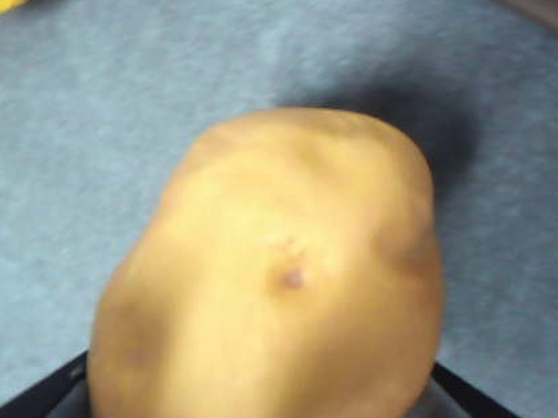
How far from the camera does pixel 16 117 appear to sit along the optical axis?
0.517 ft

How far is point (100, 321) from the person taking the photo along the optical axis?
103 mm

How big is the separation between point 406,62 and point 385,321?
0.08 m

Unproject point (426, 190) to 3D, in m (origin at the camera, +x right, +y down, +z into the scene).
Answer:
(0.025, -0.003, 0.105)

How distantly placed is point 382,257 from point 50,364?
4.20 inches

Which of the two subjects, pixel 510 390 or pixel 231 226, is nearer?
pixel 231 226

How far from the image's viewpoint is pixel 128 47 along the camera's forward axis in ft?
0.51

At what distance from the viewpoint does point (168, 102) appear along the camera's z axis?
153mm

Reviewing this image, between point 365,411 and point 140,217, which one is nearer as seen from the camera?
point 365,411

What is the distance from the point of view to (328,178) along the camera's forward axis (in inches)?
3.81

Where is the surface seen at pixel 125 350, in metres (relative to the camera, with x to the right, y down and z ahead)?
(-0.024, 0.022, 0.094)

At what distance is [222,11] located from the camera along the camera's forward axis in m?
0.15

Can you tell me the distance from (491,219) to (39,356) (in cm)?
12.1

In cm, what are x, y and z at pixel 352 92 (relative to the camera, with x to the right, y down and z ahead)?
(1.8, -2.8, 14.9)

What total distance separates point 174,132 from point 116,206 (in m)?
0.02

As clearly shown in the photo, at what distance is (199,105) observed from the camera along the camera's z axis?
0.15 meters

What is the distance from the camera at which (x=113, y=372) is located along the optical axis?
3.71 inches

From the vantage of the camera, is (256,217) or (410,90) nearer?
(256,217)

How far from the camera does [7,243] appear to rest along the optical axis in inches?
6.25

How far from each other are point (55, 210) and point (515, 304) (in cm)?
11.7
